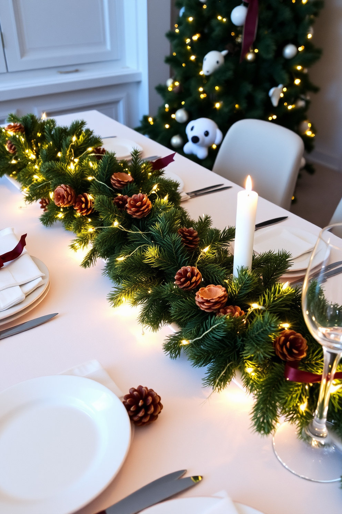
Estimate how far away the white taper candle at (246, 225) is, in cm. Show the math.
Opposite edges: (248, 175), (243, 266)
True size ≈ 12.8 cm
Size in pixels = √((248 - 243)² + (266 - 175)²) = 91 px
Focal length ≈ 420 px
Depth = focal length · true size / size in pixels = 420 · 12.8 / 91 = 59.1 cm
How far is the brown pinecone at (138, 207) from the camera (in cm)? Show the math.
Opposite edges: (125, 205), (151, 205)
True size ≈ 5.2 cm
Size in pixels = 151 - 125 = 26 px
Depth = focal length · true size / size in pixels = 420 · 5.2 / 26 = 84.0 cm
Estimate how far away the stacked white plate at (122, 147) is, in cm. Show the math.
Opposite edges: (102, 146), (142, 152)
True size ≈ 13.7 cm
Size in pixels = √((142 - 102)² + (152 - 146)²) = 40 px
Depth = focal length · true size / size in pixels = 420 · 13.7 / 40 = 143.8 cm
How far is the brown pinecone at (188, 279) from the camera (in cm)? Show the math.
Opposite edges: (174, 278), (202, 278)
True size ≈ 4.2 cm
Size in pixels = 202 - 174 = 28 px
Depth = focal length · true size / size in pixels = 420 · 4.2 / 28 = 63.0 cm
